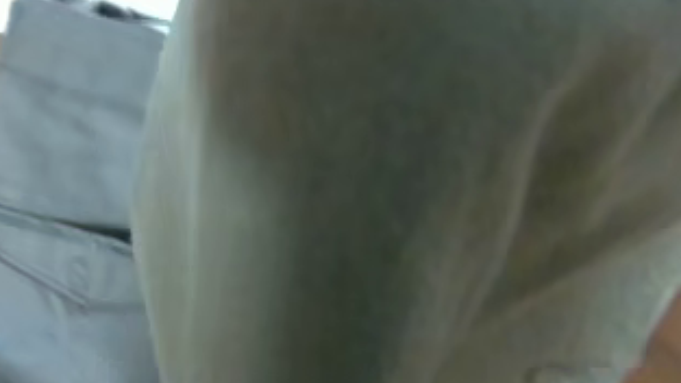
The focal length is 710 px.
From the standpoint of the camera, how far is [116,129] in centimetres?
29.1

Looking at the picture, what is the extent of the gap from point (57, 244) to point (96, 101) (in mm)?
64

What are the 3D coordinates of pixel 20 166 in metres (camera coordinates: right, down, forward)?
(-0.137, -0.011, 0.287)

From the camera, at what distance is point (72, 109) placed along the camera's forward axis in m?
0.290

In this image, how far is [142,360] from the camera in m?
0.277

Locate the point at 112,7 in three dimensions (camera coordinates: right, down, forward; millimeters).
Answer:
(-101, -82, 303)

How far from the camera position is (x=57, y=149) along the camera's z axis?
28.8cm

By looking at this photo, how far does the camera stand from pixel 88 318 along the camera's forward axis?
28.1 centimetres

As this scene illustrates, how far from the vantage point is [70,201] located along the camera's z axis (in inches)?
11.32

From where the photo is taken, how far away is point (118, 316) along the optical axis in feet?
0.925

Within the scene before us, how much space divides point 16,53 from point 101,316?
0.123 meters

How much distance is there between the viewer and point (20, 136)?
28.8 centimetres

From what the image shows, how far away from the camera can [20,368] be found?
0.275 metres

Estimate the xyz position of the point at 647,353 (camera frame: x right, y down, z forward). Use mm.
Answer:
(123, 66, 308)
